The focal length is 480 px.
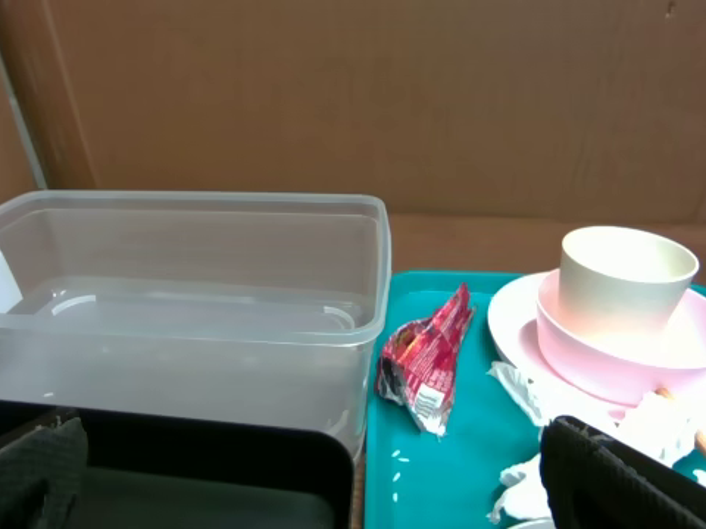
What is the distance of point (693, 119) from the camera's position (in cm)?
53.0

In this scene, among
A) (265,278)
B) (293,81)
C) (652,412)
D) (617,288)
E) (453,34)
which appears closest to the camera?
(652,412)

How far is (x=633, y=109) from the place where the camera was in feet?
1.742

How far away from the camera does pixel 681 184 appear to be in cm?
56.4

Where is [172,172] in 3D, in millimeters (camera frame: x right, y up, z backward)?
(-246, 125, -632)

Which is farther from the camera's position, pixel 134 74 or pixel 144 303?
pixel 134 74

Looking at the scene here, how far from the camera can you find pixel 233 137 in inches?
23.50

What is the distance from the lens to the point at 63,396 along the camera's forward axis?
297mm

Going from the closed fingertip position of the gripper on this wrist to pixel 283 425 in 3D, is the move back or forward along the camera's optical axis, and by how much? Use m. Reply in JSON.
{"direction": "forward", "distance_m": 0.199}

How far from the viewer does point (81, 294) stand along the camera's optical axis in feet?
1.437

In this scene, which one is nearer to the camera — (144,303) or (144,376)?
(144,376)

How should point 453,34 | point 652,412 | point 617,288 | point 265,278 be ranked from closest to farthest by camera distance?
point 652,412
point 617,288
point 265,278
point 453,34

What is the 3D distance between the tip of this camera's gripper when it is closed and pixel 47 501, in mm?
48

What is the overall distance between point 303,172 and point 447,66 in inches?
8.25

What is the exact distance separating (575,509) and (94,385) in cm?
28.5

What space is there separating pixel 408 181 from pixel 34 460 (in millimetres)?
556

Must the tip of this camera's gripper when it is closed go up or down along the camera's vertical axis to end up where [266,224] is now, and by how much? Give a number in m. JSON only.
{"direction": "up", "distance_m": 0.068}

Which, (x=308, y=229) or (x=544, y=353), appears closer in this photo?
(x=544, y=353)

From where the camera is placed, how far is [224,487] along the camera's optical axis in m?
0.268

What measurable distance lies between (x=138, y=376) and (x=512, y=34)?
482mm

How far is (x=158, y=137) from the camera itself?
1.999ft

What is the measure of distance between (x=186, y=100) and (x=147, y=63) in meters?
0.061

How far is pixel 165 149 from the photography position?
0.616 m

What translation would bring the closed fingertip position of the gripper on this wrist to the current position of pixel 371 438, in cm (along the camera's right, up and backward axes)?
(1.9, -6.9, -18.9)

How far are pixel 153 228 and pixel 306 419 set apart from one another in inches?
8.85

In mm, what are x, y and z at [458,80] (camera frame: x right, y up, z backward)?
(114, 203, -534)

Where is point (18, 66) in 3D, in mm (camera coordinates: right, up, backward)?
(-434, 257, -583)
